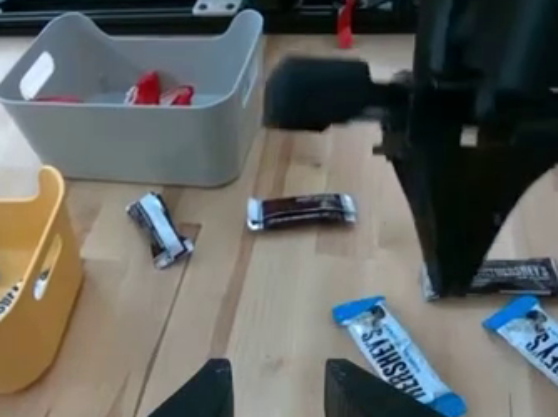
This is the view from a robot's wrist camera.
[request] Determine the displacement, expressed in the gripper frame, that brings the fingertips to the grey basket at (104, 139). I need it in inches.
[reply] 4.3 inches to the left; 0.8 inches up; 13.1 inches forward
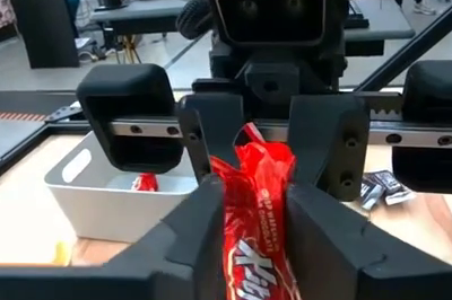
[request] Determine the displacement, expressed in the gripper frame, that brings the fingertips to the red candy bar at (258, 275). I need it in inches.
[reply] 0.0 inches to the right; 0.6 inches down; 0.7 inches back
